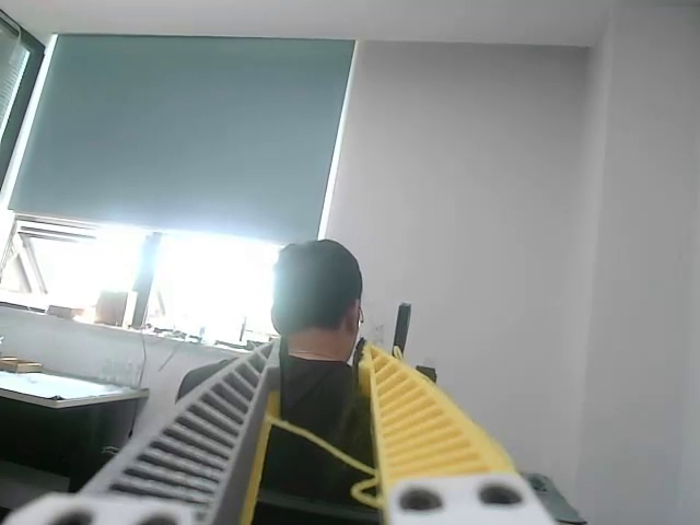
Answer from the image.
Of the two, the point at [148, 37] and the point at [663, 479], the one nearest the camera is the point at [663, 479].
The depth at the point at [173, 83] is 2.37 m.
From the lens, the point at [447, 178] is about 1.91 m away.
The distance from the camera to the point at [613, 280] is 1.53 m.
In camera coordinates, the point at [111, 113] has a depth of 2.43 m.
